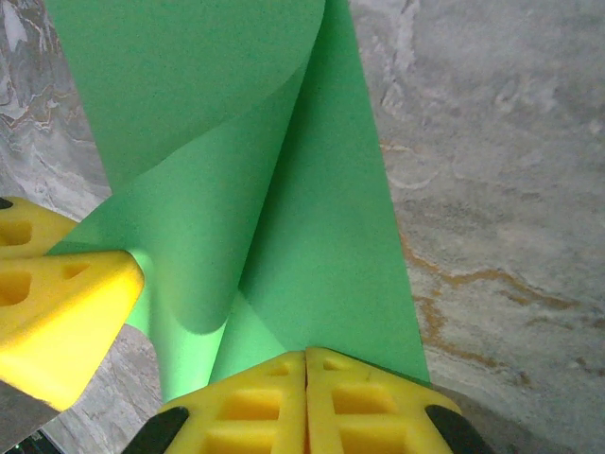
Compute the depth of the point at (105,434) in camera coordinates. Answer in inches.
9 inches.
From where this photo was taken, how far away is the point at (183,96) (inches)?
4 inches.
If you stretched a string from the point at (130,165) straight to the point at (509,345), how long would it be (inches)?
5 inches.
i need the depth for the point at (311,146)
Answer in inches.
3 inches.
